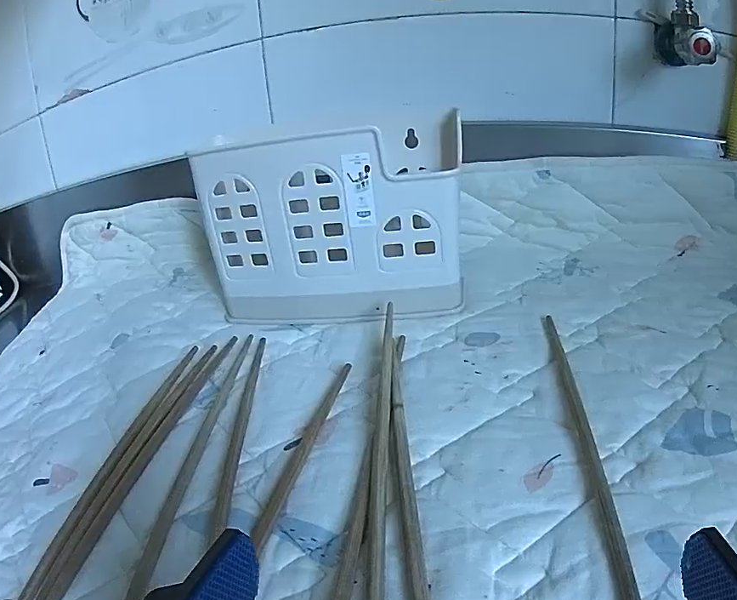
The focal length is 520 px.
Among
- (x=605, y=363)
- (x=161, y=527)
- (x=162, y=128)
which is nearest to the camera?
(x=161, y=527)

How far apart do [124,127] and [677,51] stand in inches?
22.25

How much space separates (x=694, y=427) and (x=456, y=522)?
142mm

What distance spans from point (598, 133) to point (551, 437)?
30.9 cm

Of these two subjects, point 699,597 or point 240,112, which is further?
point 240,112

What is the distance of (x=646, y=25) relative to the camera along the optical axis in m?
0.386

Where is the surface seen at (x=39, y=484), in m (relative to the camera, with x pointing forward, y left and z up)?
(0.279, 0.222, -0.106)

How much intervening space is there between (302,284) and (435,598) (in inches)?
9.96

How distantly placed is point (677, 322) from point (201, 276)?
1.423 feet

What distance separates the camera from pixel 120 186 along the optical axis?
1.834 feet

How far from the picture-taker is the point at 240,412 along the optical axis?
307 mm

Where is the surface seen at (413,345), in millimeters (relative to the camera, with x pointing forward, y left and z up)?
(350, -30, -31)

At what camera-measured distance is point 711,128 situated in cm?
41.2

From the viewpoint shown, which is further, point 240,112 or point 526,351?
point 240,112

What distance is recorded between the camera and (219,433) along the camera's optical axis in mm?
300

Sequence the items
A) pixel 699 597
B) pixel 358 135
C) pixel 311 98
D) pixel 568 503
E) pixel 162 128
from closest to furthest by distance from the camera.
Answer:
pixel 699 597, pixel 568 503, pixel 358 135, pixel 311 98, pixel 162 128

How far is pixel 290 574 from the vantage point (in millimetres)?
208

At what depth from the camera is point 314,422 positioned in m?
0.290

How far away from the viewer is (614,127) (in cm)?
43.2

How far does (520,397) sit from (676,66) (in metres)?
0.359

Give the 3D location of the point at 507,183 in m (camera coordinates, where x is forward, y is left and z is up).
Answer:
(0.458, -0.122, 0.108)

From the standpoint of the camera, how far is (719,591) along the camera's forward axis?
0.069m

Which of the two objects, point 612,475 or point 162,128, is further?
point 162,128
